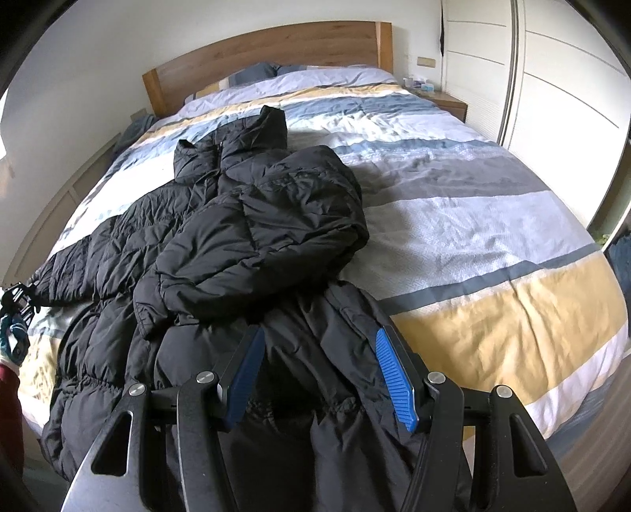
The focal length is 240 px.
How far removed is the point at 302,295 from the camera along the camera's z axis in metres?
0.27

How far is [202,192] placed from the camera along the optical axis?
427 mm

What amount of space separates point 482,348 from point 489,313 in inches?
2.09

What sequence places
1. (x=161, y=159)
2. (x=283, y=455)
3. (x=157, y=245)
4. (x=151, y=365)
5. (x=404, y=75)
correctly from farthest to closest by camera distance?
1. (x=404, y=75)
2. (x=161, y=159)
3. (x=157, y=245)
4. (x=151, y=365)
5. (x=283, y=455)

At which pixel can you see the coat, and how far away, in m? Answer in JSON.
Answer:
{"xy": [220, 244], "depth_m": 0.263}

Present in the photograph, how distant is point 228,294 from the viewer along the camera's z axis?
0.24 metres

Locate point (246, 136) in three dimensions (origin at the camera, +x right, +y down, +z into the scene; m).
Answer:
(-0.172, -0.318, 0.501)

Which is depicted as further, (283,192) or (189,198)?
(189,198)

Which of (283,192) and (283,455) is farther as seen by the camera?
(283,192)

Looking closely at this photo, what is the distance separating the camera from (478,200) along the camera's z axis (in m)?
0.40

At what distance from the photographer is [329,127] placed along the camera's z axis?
684mm

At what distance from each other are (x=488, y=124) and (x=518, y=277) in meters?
1.59

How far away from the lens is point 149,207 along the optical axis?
1.427 ft

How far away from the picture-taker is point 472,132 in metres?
0.63

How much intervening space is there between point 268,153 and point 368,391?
1.525ft

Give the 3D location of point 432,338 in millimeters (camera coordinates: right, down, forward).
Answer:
(138, 83, 264)

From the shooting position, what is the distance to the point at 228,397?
67 mm

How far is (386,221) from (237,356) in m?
0.34

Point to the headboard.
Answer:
(275, 47)
